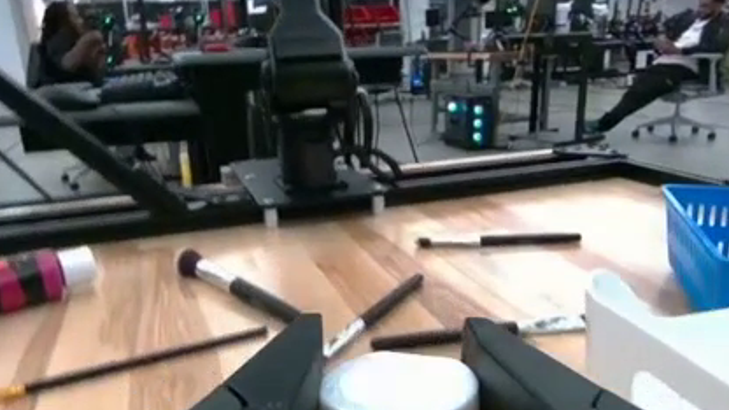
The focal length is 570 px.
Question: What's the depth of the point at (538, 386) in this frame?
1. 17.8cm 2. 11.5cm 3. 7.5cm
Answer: 3. 7.5cm

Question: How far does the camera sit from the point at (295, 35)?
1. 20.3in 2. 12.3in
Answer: 1. 20.3in

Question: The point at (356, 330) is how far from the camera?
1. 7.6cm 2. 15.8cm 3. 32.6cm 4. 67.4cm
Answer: 3. 32.6cm

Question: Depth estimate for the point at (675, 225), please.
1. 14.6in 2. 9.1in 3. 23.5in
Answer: 1. 14.6in

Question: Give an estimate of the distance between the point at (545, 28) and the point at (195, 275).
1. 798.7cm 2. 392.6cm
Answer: 2. 392.6cm

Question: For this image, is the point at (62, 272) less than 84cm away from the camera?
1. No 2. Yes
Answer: 2. Yes

